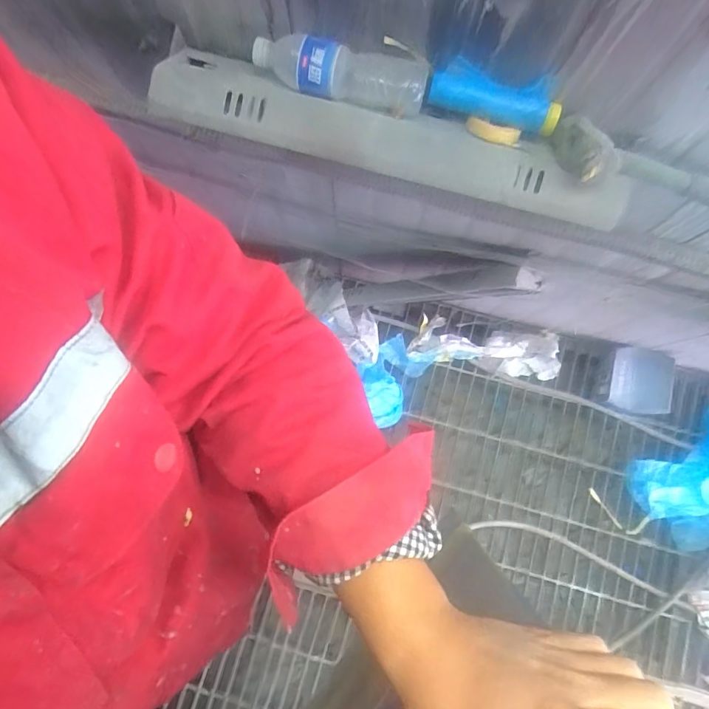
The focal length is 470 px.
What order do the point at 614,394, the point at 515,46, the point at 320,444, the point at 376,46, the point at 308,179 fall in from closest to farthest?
the point at 320,444, the point at 515,46, the point at 376,46, the point at 308,179, the point at 614,394

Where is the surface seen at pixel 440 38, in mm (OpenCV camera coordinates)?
(104, -383, 571)

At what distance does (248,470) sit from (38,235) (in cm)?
19.2

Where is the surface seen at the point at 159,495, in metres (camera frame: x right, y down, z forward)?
(-0.104, 0.075, 0.249)

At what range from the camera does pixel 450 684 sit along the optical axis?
0.836 feet

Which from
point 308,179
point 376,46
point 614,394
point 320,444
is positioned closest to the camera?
point 320,444

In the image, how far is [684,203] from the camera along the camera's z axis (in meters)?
0.68

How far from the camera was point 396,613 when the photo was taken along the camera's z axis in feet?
0.91

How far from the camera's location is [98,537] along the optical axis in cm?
21.7

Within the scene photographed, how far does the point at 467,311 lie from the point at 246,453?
120.8cm

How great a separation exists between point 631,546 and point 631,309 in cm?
76.2

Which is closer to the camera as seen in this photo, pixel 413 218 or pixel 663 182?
pixel 663 182

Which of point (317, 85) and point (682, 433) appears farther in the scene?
point (682, 433)

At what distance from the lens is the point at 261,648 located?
4.831ft

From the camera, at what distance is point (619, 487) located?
4.616ft

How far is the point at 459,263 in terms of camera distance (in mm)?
1055

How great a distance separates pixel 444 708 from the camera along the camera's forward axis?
0.820ft

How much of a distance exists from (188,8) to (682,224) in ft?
2.56

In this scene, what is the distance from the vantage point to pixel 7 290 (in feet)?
0.60

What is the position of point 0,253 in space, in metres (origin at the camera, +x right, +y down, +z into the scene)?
(-0.137, -0.039, 0.181)

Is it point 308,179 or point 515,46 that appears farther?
point 308,179

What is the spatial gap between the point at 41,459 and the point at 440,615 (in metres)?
0.23

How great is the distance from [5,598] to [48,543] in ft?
0.10
